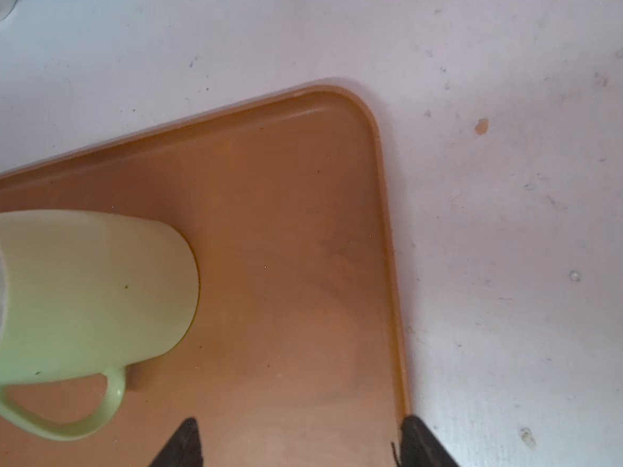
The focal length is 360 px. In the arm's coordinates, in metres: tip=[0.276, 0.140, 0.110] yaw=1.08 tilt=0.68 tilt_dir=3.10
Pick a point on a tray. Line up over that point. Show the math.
Tray: at (284, 371)
Where the gripper would land: (361, 365)
Gap right in the picture: about -0.043 m
Gap up in the picture: about -0.006 m
Picture right, in the arm's axes = (cos(yaw), sin(yaw)) = (cos(1.08), sin(1.08)) = (0.471, 0.882)
Picture up, in the arm's axes = (-sin(yaw), cos(yaw)) = (-0.882, 0.471)
Move = gap right * picture right + gap up * picture up = -0.043 * (0.471, 0.882) + (-0.006) * (-0.882, 0.471) = (-0.015, -0.041) m
New position = tip + move = (0.276, 0.140) + (-0.015, -0.041) = (0.261, 0.099) m
Distance to move = sqrt((-0.015)^2 + (-0.041)^2) = 0.044 m
Lined up to begin with (within 0.02 m)? 0.044 >= 0.02, so no
